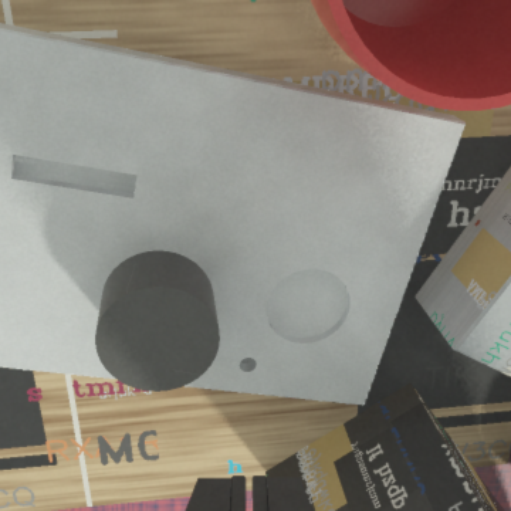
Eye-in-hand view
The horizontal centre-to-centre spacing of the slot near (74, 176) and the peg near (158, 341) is 4.2 cm.
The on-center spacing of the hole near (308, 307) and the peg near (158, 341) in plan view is 4.4 cm.
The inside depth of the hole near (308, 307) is 0.3 cm.
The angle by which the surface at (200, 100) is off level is 0 degrees.
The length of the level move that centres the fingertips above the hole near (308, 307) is 3.0 cm.
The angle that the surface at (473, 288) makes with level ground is 90 degrees.
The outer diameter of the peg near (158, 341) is 3.2 cm.
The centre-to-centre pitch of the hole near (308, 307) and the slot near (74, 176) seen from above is 7.6 cm.
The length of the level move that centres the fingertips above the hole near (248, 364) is 3.2 cm.
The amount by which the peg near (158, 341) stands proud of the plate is 2.1 cm.
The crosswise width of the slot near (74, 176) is 0.6 cm.
